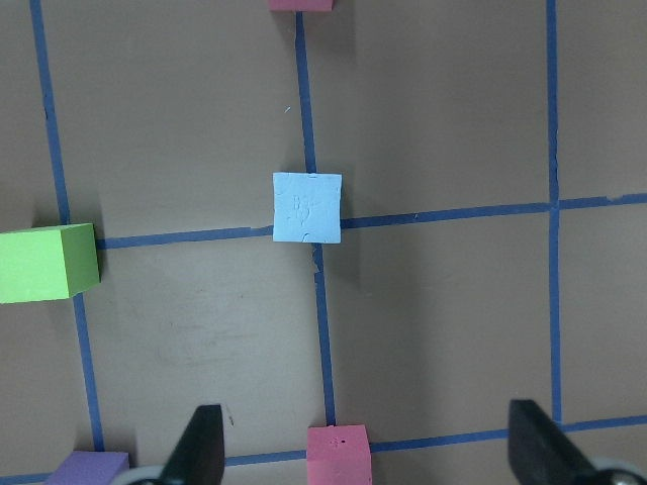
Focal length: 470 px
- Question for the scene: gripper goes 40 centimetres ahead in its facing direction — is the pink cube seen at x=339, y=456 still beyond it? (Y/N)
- N.
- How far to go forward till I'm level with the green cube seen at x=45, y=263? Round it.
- Approx. 24 centimetres.
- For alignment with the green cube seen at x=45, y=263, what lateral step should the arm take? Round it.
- Best guess: 26 centimetres to the left.
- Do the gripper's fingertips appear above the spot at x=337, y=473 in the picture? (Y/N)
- Y.
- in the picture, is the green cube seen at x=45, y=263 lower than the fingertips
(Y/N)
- N.
